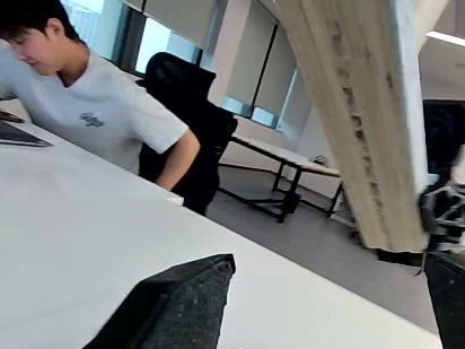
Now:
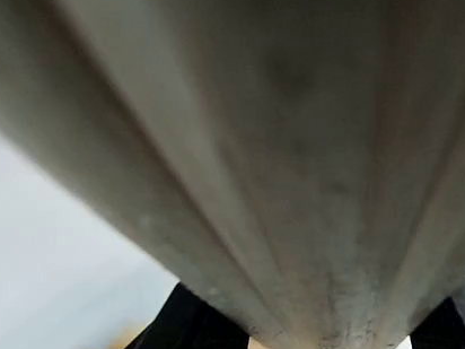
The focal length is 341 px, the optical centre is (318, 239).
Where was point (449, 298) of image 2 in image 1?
on the gripper
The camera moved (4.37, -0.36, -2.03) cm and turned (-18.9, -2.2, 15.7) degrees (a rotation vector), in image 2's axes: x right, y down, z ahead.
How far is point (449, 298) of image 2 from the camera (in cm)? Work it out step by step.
Match in image 1: it moves with the camera, so can't triangulate
Estimated depth: about 6.7 cm
